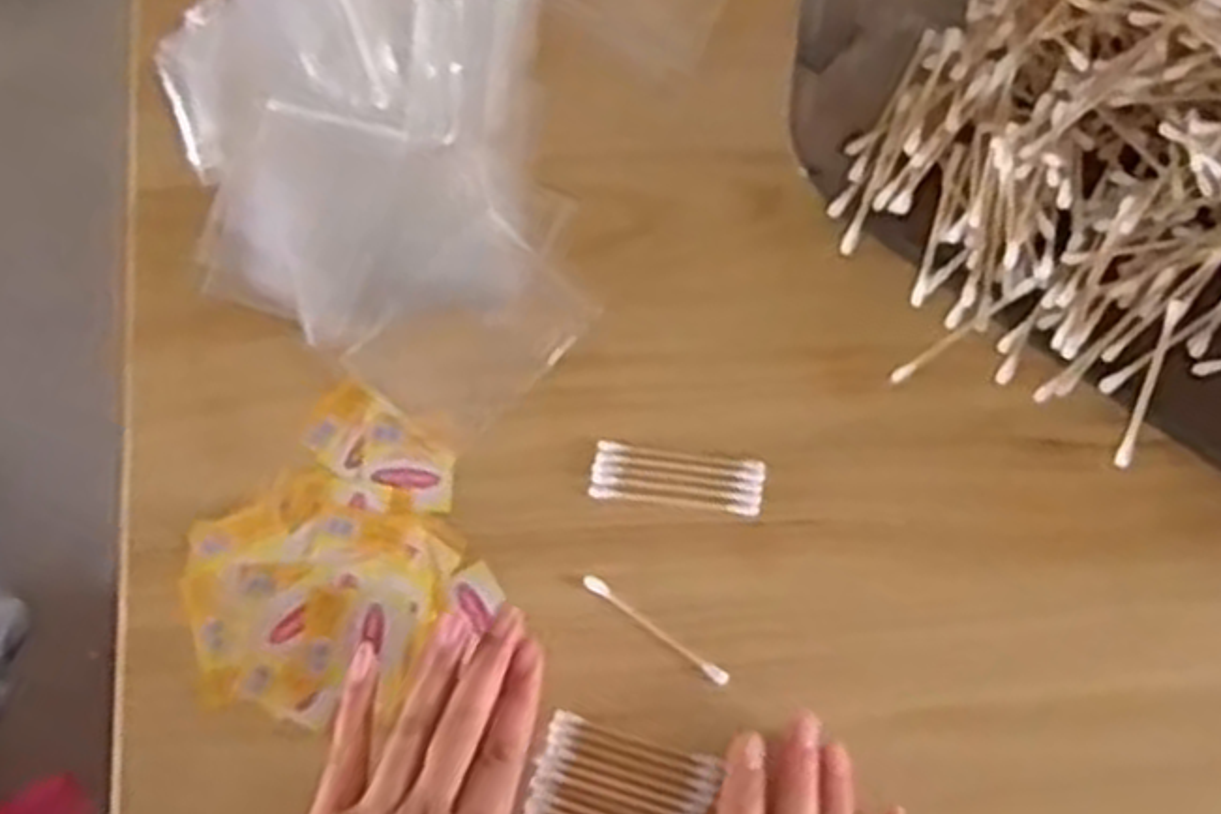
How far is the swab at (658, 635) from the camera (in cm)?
56.9
